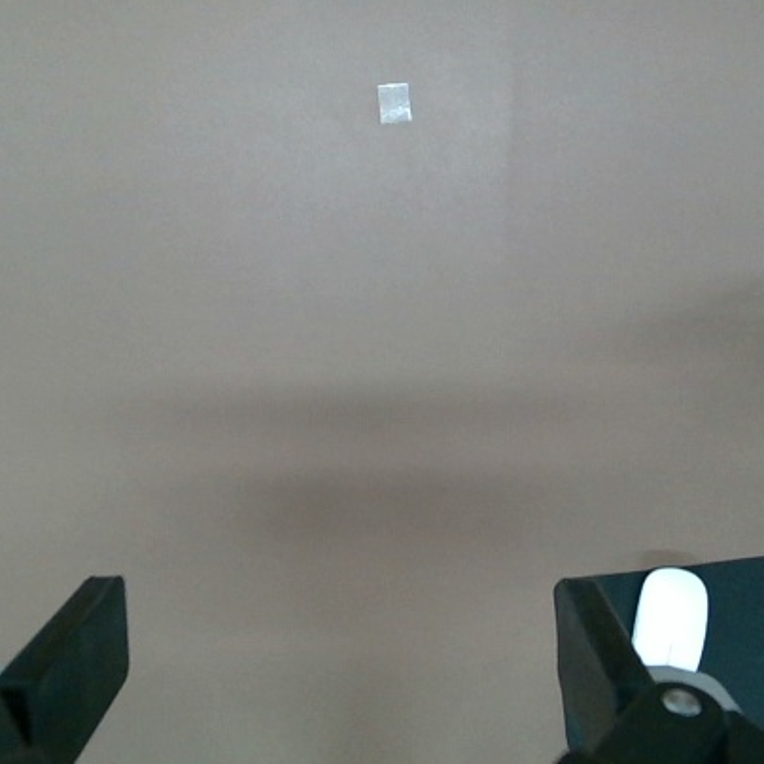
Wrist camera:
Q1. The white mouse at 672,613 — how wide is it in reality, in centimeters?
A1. ~6.1 cm

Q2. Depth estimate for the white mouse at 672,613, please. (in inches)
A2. ~24.1 in

